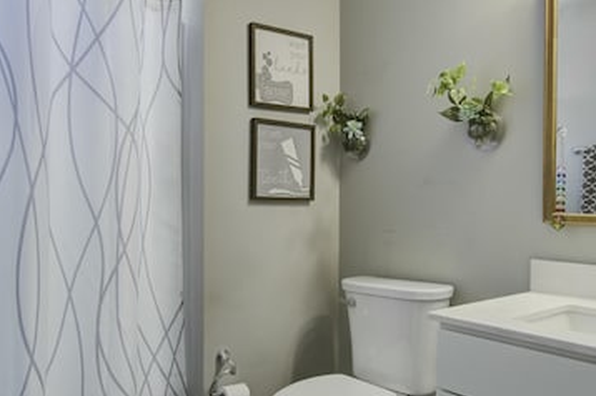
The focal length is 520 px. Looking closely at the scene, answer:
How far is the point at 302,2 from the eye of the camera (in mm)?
2143

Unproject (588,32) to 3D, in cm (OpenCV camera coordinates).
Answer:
(84, -49, 160)

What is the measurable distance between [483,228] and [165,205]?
1.10 metres

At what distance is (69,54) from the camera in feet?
4.91

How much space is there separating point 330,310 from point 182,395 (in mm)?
734

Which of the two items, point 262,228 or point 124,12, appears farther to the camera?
point 262,228

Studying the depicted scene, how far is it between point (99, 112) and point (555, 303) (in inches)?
56.6

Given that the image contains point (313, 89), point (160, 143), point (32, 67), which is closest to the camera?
point (32, 67)

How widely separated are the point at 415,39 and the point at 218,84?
0.77 m

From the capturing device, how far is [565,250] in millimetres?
1640

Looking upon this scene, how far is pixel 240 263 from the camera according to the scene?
6.32ft

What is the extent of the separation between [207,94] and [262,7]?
0.45 meters

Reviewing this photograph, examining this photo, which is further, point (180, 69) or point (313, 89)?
point (313, 89)

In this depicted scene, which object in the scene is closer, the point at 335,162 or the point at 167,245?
the point at 167,245

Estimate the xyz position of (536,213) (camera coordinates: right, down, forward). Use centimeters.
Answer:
(74, 5, 170)

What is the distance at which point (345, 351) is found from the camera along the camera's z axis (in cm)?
227

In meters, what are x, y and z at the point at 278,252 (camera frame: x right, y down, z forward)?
(-0.08, 0.21, 2.06)

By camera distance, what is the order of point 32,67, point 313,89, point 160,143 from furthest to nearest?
point 313,89, point 160,143, point 32,67

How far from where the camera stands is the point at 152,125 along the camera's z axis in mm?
1749

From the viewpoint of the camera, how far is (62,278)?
1489 millimetres

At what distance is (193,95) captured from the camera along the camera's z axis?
1848mm

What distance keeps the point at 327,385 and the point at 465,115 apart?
1.01 m

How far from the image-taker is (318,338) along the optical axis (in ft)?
7.26
